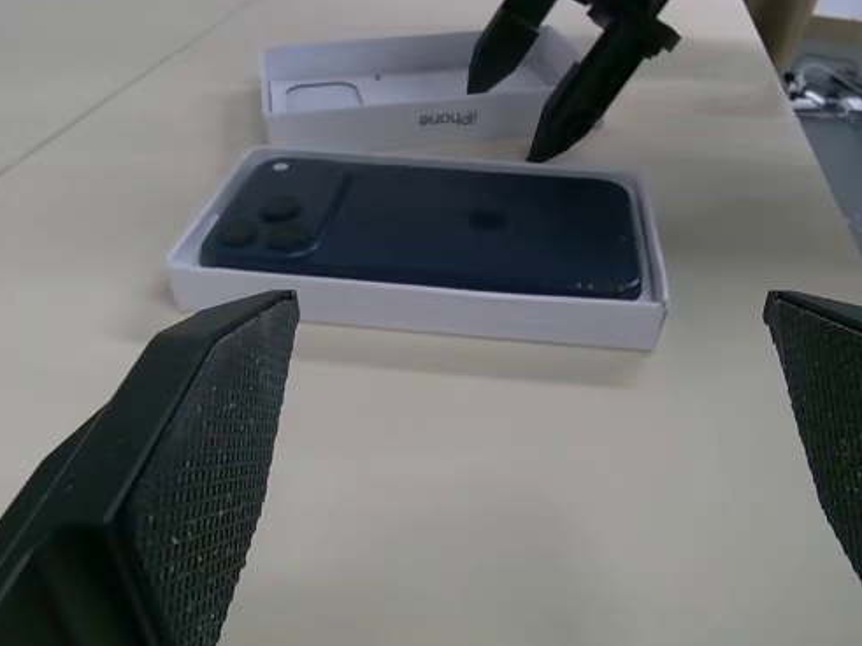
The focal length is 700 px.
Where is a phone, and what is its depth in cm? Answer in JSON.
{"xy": [366, 222], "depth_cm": 24.7}
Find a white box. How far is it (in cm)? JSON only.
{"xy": [611, 323], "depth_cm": 22.5}
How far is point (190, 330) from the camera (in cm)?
7.7
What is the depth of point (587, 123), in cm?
32.4
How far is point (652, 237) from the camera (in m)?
0.246
